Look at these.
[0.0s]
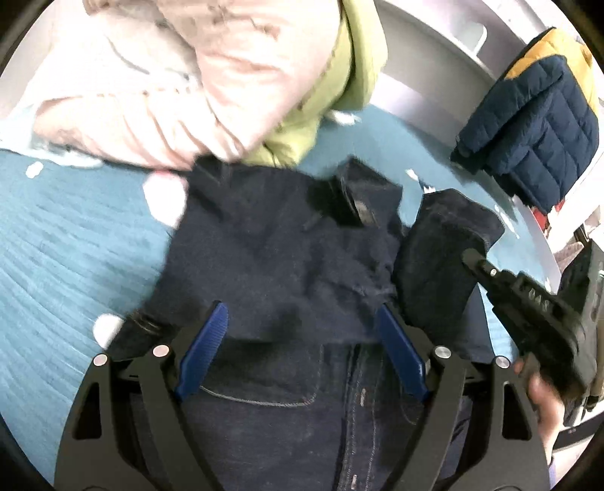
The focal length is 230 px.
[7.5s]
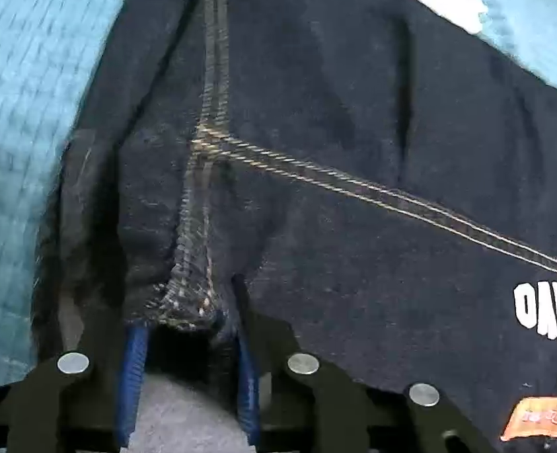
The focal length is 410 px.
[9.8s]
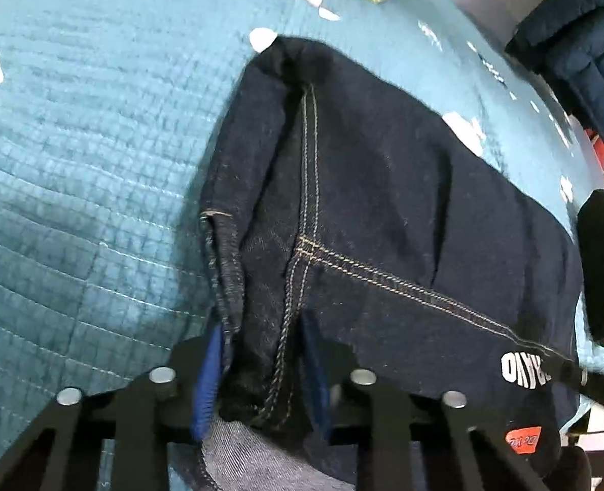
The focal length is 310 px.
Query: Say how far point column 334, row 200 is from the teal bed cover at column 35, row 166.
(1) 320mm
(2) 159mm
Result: (2)
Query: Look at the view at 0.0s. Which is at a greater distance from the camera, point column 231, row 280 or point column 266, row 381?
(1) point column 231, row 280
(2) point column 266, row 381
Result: (1)
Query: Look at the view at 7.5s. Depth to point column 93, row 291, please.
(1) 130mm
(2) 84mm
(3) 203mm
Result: (1)
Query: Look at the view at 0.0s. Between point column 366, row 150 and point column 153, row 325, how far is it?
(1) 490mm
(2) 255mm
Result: (1)
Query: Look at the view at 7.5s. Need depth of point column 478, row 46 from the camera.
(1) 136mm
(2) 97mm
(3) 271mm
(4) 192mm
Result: (3)
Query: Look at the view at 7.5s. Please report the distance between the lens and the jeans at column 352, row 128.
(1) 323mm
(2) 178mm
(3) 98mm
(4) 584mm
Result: (2)
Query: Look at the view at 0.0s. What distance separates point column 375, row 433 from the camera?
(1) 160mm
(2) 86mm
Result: (1)
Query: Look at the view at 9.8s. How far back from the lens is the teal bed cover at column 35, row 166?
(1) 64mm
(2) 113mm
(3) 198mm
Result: (2)
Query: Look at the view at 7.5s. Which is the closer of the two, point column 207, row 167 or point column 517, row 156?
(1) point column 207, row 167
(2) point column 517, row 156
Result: (1)
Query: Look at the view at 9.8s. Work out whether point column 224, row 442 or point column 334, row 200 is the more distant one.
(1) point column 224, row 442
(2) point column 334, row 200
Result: (2)
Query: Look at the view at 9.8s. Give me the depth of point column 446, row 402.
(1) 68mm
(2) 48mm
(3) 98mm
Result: (1)
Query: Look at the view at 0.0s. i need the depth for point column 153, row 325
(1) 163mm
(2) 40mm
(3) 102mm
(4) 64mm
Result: (1)
